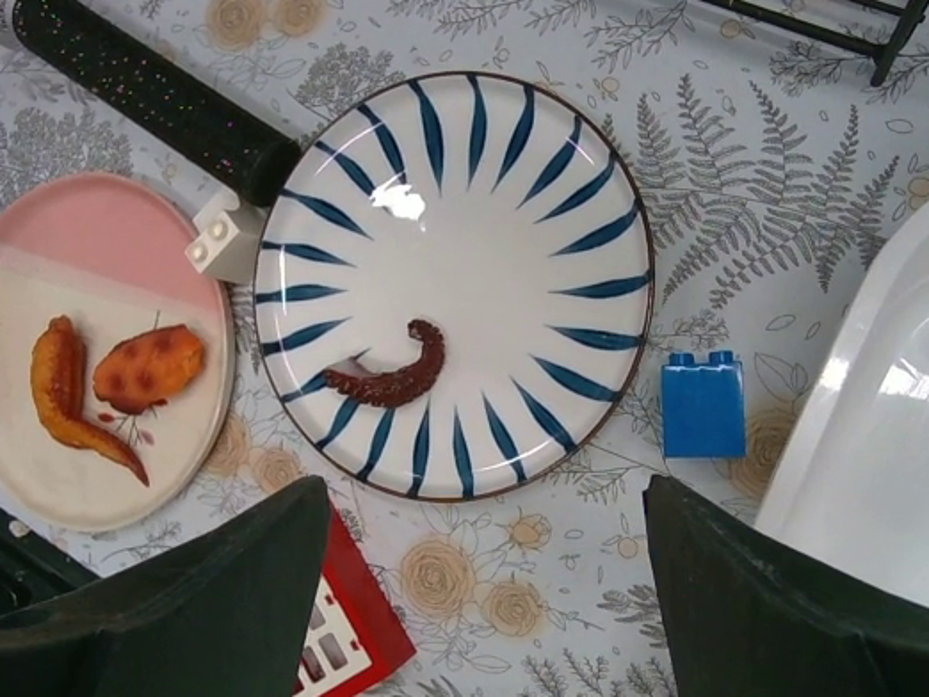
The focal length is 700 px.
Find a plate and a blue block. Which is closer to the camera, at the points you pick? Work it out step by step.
Plate: at (465, 207), depth ≈ 33.8 cm
Blue block: at (702, 393), depth ≈ 27.9 cm
Comparison: 27.9 < 33.8
Closer: blue block
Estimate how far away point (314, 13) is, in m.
0.37
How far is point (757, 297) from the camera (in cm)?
30.3
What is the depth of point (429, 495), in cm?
33.9
